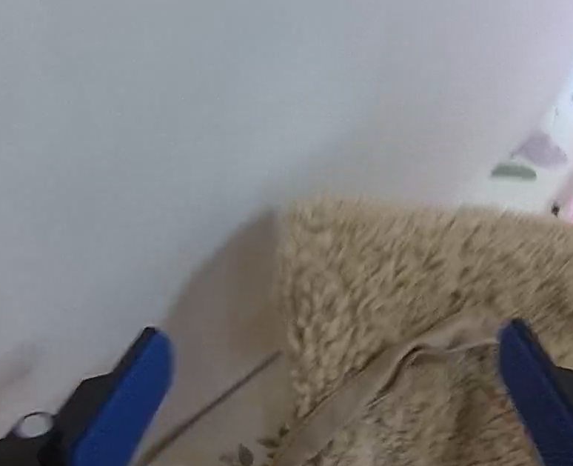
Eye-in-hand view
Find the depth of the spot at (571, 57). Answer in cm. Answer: 78.0 cm
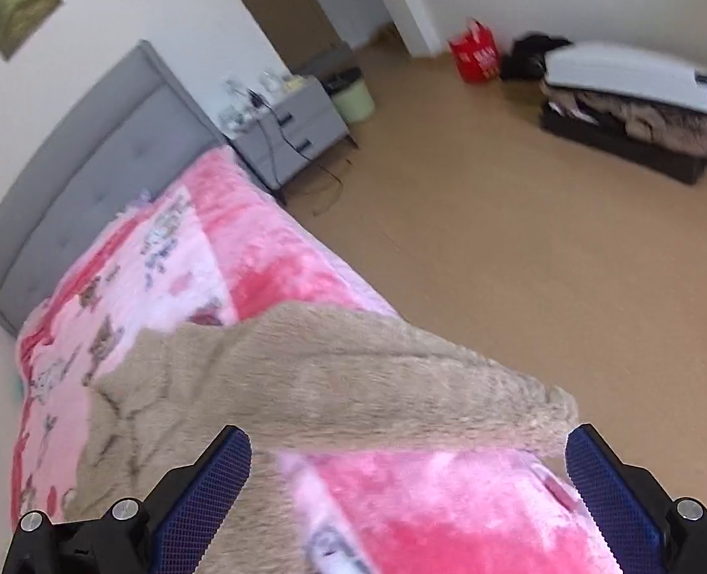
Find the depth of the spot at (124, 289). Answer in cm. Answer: 101.3 cm
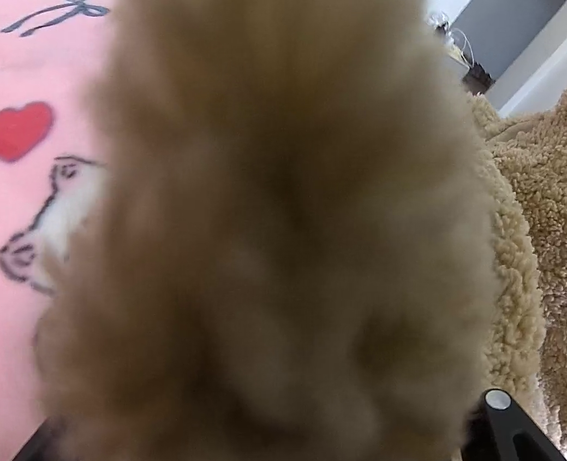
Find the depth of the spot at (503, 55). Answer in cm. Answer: 273.2 cm
